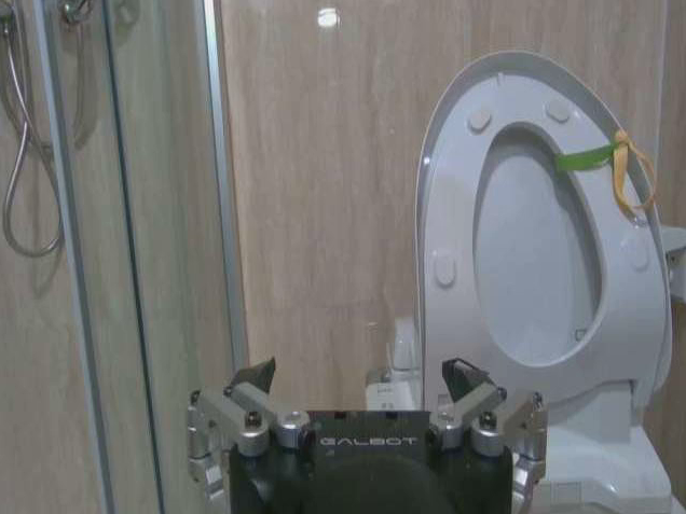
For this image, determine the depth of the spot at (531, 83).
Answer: ~58.7 centimetres
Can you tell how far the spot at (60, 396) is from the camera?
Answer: ~92.2 centimetres
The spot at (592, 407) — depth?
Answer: ~55.7 centimetres
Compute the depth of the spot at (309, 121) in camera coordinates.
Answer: ~85.8 centimetres
